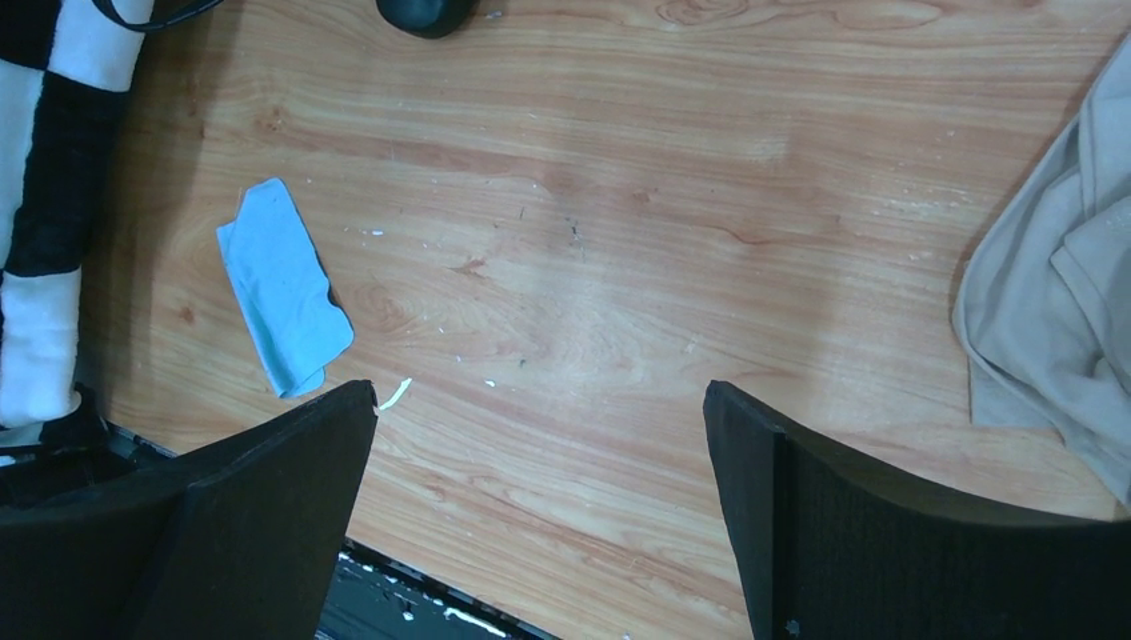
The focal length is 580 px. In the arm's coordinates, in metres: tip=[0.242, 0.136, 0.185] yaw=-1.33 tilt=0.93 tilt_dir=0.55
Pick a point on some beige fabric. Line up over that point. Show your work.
Beige fabric: pixel (1042, 307)
Going straight down, the gripper lands at: (669, 353)
Offset right in the picture ≈ 0.155 m
Offset up in the picture ≈ 0.025 m
Picture right, in the arm's axes = (cos(yaw), sin(yaw)) = (cos(-1.33), sin(-1.33)) = (0.238, -0.971)
Picture up, in the arm's axes = (-sin(yaw), cos(yaw)) = (0.971, 0.238)
Move = offset right × picture right + offset up × picture up = 0.155 × (0.238, -0.971) + 0.025 × (0.971, 0.238) = (0.061, -0.145) m
New position = tip + move = (0.242, 0.136) + (0.061, -0.145) = (0.303, -0.009) m
Distance to move = √(0.061² + (-0.145)²) = 0.157 m
Lined up already (within 0.02 m)? 0.157 ≥ 0.02, so no
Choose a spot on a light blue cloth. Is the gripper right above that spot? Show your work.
Light blue cloth: pixel (300, 327)
Going straight down, the gripper lands at: (669, 353)
Offset right in the picture ≈ -0.261 m
Offset up in the picture ≈ 0.012 m
Picture right, in the arm's axes = (cos(yaw), sin(yaw)) = (cos(-1.33), sin(-1.33)) = (0.238, -0.971)
Picture up, in the arm's axes = (-sin(yaw), cos(yaw)) = (0.971, 0.238)
Move = offset right × picture right + offset up × picture up = -0.261 × (0.238, -0.971) + 0.012 × (0.971, 0.238) = (-0.050, 0.256) m
New position = tip + move = (0.242, 0.136) + (-0.050, 0.256) = (0.192, 0.392) m
Distance to move = √((-0.050)² + 0.256²) = 0.261 m
Lined up (within 0.02 m)? 0.261 ≥ 0.02, so no
